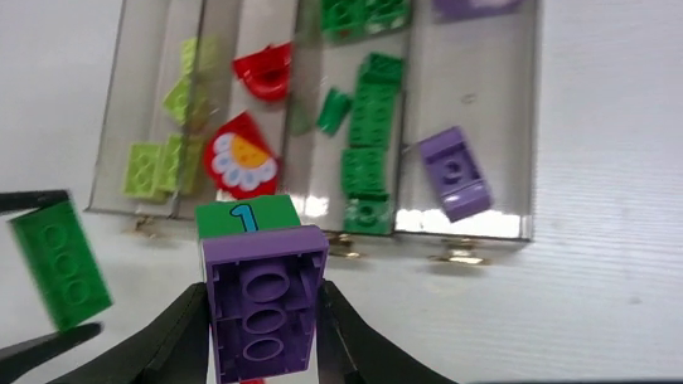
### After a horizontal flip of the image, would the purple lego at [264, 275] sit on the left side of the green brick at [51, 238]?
Yes

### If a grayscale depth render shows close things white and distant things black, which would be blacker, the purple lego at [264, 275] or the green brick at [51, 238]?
The green brick

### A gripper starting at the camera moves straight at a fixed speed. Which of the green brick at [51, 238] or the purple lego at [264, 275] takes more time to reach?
The green brick

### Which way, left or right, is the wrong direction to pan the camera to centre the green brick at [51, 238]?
Right

